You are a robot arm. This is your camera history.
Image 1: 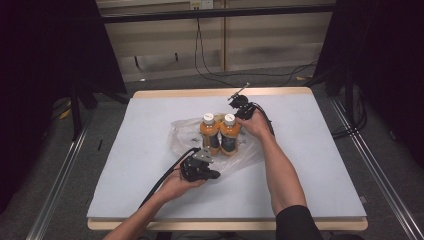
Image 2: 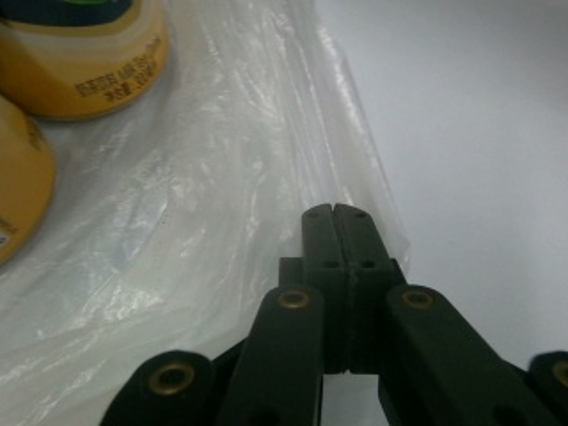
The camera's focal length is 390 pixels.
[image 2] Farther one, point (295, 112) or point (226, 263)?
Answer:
Point (295, 112).
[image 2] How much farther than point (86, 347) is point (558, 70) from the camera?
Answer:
1.8 in.
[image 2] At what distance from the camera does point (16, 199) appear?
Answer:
4.0 in.
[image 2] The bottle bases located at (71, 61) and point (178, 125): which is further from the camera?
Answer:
Point (178, 125).
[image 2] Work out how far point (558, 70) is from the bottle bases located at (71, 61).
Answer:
6.8 in.
